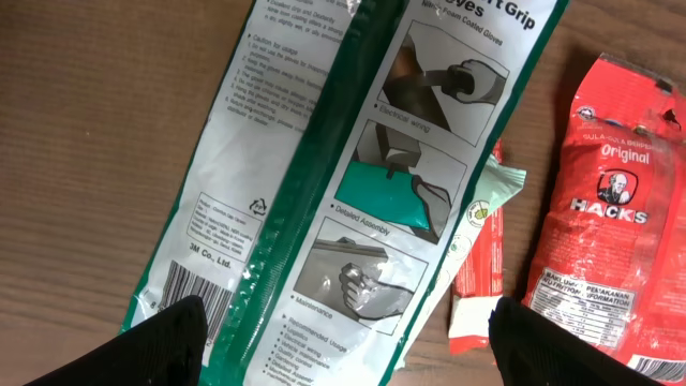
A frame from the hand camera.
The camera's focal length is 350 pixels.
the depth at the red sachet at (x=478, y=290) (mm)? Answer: about 187 mm
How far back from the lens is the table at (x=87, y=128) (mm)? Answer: about 175 mm
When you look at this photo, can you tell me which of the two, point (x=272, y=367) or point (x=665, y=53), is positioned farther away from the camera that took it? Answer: point (x=665, y=53)
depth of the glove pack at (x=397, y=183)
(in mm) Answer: about 149 mm
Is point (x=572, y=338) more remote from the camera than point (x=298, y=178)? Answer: no
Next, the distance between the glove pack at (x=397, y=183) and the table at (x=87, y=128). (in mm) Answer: about 158 mm
